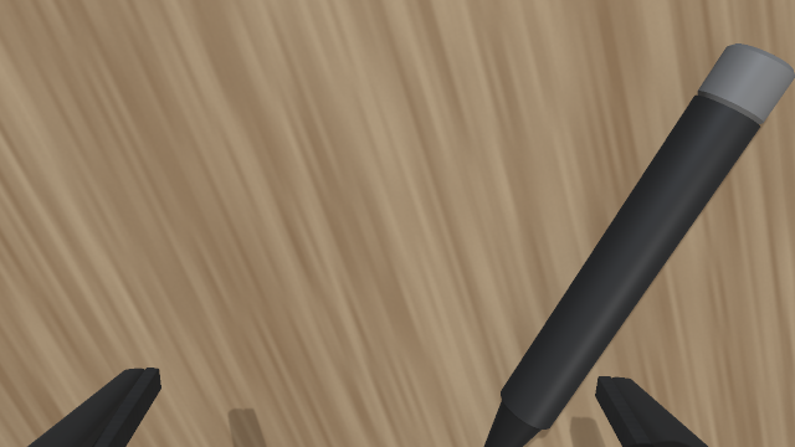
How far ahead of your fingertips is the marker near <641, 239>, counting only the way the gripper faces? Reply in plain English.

In the gripper's forward direction, the gap from the tips to the marker near <641, 239> measures 25 millimeters.

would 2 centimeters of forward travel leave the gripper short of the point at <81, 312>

yep

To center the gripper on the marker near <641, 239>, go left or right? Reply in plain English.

Relative to my fingers, the marker near <641, 239> is on my right.

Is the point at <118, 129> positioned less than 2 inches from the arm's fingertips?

nope

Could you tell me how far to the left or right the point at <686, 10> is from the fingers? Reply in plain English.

Laterally, the point at <686, 10> lies away from the gripper tips by 65 millimeters to the right.

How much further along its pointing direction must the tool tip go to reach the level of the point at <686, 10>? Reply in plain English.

The forward distance from the fingertips along the gripper's pointing direction to the point at <686, 10> is 39 millimeters.

